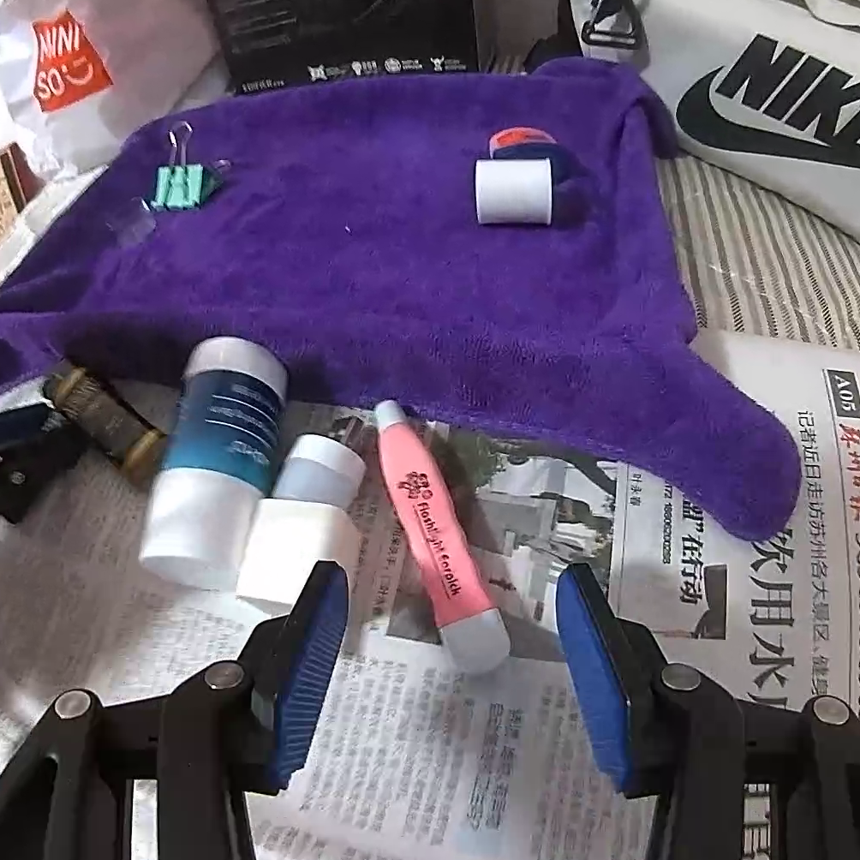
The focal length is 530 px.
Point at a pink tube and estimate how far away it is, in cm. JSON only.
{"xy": [438, 536], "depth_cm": 14.0}
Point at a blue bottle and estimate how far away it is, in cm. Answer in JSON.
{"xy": [219, 459], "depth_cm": 13.6}
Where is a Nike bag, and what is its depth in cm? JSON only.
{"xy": [836, 91], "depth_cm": 14.9}
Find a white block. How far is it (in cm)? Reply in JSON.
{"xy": [296, 549], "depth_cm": 12.7}
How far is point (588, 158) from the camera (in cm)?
23.2
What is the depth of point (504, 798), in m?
0.11
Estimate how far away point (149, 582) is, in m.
0.15
